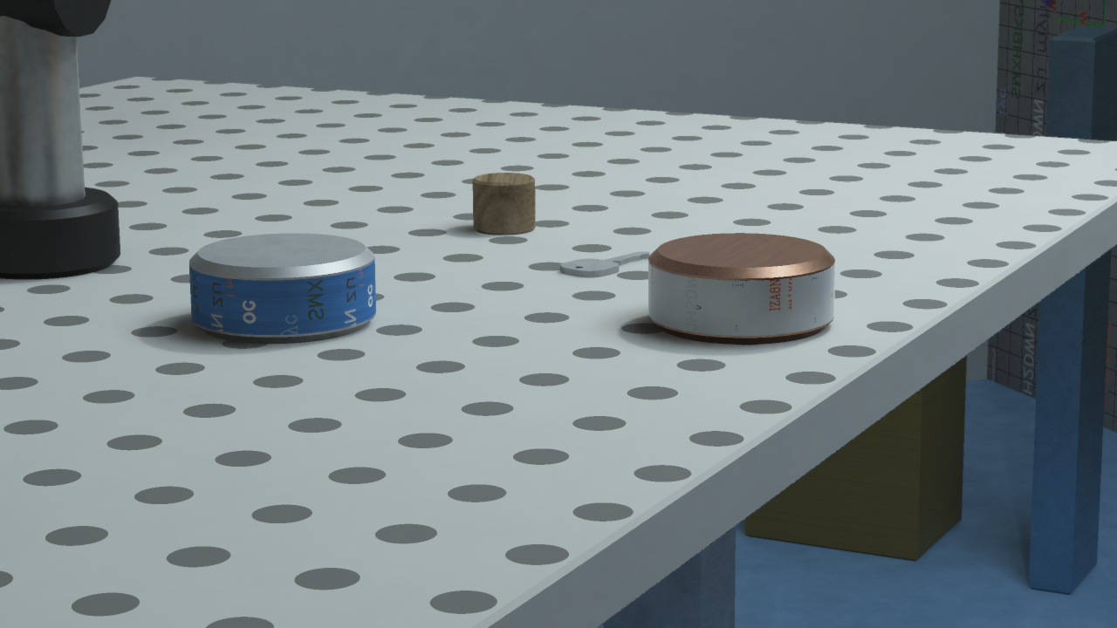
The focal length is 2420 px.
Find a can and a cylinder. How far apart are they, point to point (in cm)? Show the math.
Can: pixel (741, 288), depth ≈ 106.5 cm
Cylinder: pixel (503, 203), depth ≈ 131.1 cm
Offset in the image plane ≈ 12.0 cm
Depth offset = 131.1 − 106.5 = 24.6 cm
Total distance = √(offset in the image plane² + depth offset²) = √(12.0² + 24.6²) = 27.4 cm
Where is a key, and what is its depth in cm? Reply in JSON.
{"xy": [599, 265], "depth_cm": 122.3}
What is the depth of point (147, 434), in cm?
94.3
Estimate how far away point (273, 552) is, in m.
0.81
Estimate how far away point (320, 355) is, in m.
1.06
